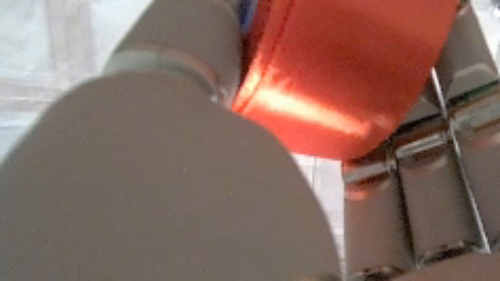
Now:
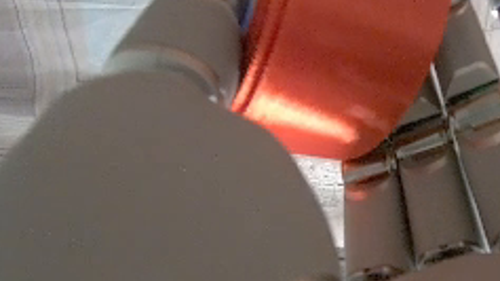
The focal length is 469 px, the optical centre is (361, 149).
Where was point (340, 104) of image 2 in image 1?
moved
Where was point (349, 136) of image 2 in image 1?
moved
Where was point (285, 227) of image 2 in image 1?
on the gripper
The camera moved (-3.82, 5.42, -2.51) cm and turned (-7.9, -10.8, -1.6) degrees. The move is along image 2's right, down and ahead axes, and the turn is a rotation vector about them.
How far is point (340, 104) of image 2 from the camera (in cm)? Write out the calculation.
Match in image 1: it moved, so can't triangulate
Estimated depth ≈ 10.7 cm
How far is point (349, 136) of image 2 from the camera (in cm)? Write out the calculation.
Match in image 1: it moved, so can't triangulate
Estimated depth ≈ 11.4 cm
